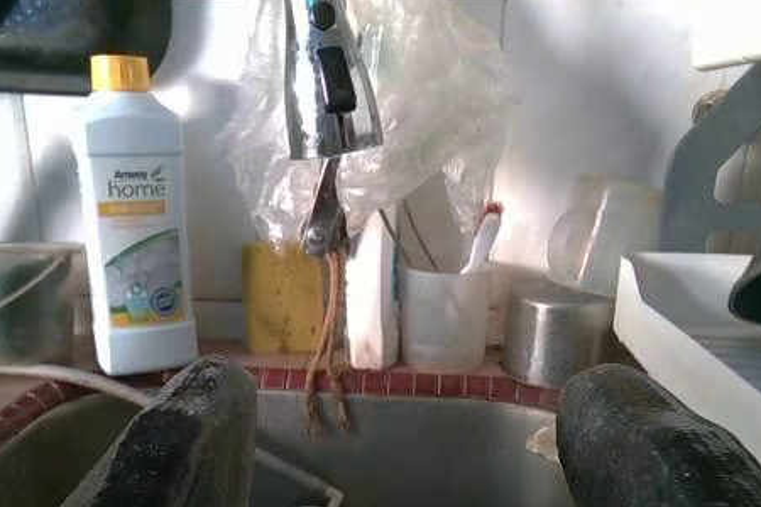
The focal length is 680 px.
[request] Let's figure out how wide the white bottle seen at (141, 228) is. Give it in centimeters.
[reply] Approximately 7 centimeters.
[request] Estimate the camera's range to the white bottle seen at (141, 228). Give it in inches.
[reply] Looks like 20 inches.
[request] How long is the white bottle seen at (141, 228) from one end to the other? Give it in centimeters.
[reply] That's around 23 centimeters.
